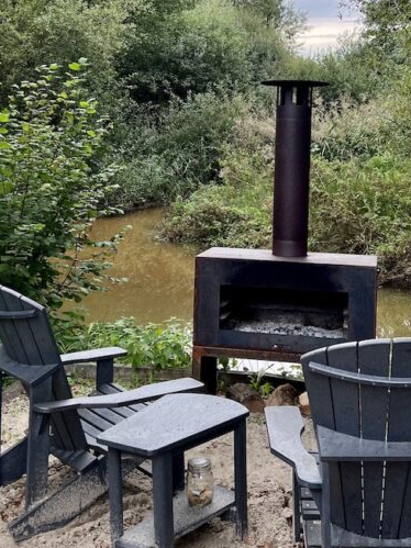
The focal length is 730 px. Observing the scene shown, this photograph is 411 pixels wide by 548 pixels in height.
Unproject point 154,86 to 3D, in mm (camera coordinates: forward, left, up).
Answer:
(15337, 1107, 4058)

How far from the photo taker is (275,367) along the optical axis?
4.73 metres

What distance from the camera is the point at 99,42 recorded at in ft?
41.5

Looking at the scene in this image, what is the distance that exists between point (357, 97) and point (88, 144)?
38.1ft

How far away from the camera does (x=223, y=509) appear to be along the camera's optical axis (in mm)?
2768

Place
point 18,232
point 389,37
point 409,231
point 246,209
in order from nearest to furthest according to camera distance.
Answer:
point 18,232 < point 409,231 < point 246,209 < point 389,37

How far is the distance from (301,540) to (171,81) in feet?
45.6

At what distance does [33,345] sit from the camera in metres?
2.66

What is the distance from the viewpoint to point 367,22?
1548cm

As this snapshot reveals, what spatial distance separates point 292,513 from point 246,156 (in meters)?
10.2

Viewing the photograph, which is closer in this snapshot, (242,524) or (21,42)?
(242,524)

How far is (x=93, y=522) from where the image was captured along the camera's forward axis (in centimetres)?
287

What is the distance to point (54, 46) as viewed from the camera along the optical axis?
12.6 metres

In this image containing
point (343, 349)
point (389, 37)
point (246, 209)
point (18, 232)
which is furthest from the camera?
point (389, 37)

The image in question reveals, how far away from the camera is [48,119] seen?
5196mm

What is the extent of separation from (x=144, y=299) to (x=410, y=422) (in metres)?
6.48

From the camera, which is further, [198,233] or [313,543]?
[198,233]

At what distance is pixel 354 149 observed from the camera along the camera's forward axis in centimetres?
1221

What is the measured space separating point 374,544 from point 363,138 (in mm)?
10305

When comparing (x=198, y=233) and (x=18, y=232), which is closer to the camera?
(x=18, y=232)

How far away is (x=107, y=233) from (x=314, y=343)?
890cm

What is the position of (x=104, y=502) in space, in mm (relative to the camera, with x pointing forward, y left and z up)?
(2975, 389, -870)

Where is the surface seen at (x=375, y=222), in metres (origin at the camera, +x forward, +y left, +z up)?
(9.38, -2.19, 0.68)
